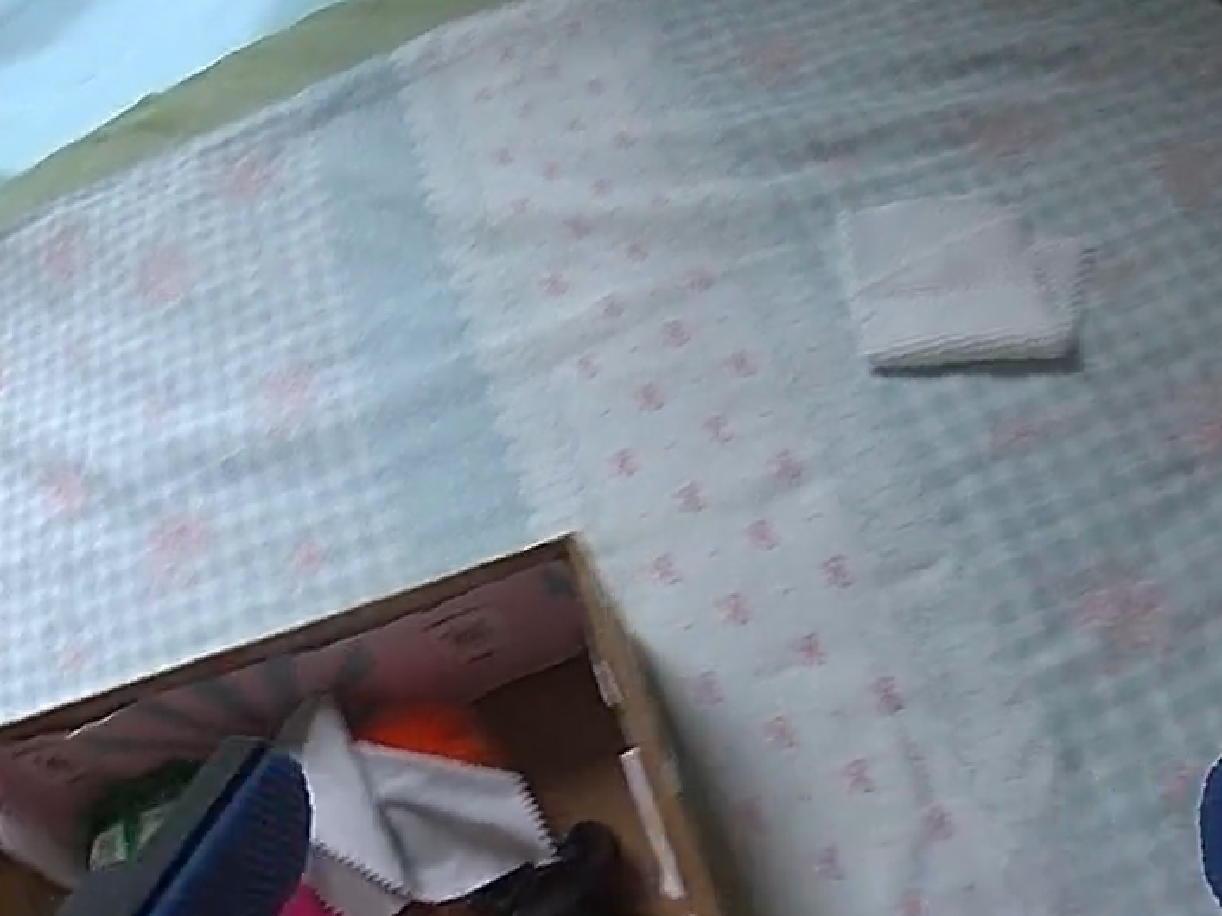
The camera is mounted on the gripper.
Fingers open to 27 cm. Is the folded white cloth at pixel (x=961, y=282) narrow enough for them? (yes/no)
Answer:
yes
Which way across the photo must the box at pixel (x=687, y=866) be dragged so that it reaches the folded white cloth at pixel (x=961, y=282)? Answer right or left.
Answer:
right
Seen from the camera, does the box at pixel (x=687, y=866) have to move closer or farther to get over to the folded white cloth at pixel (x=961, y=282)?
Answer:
farther
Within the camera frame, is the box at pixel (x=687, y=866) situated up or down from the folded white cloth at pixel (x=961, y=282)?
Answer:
down
